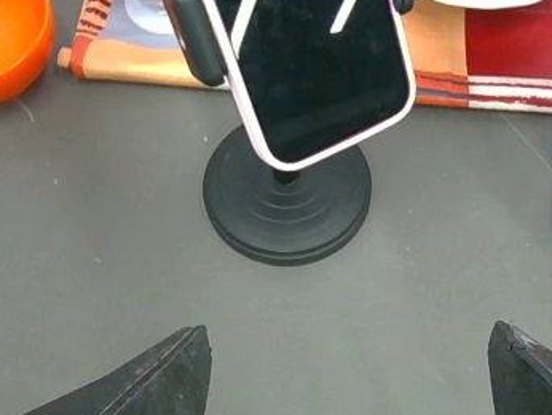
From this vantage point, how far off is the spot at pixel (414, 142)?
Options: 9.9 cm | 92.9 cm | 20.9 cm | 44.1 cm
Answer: 44.1 cm
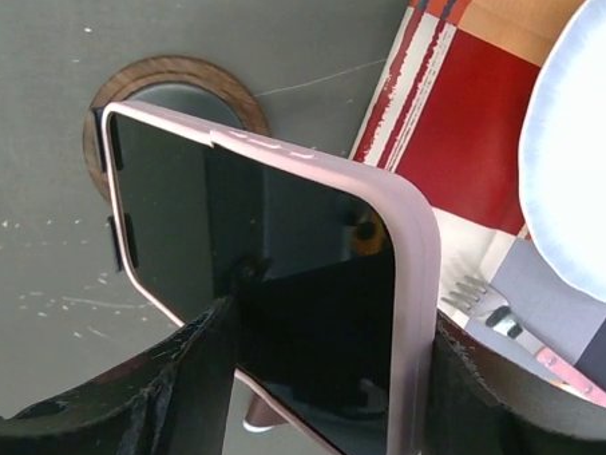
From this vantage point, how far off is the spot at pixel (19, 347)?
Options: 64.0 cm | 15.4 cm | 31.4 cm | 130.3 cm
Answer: 31.4 cm
